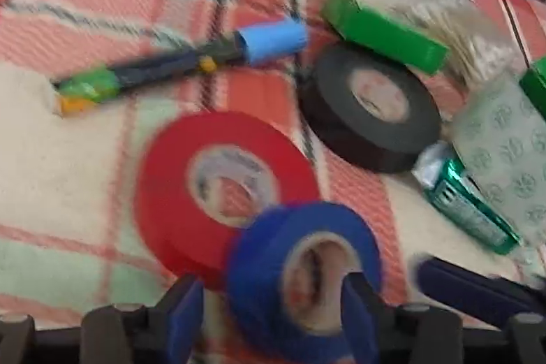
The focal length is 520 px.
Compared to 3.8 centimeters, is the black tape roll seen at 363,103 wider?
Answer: Yes
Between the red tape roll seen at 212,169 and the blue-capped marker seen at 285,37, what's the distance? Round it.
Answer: 10 centimeters
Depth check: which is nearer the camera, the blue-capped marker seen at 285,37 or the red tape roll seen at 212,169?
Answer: The red tape roll
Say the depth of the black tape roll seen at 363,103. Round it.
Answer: 26 centimeters
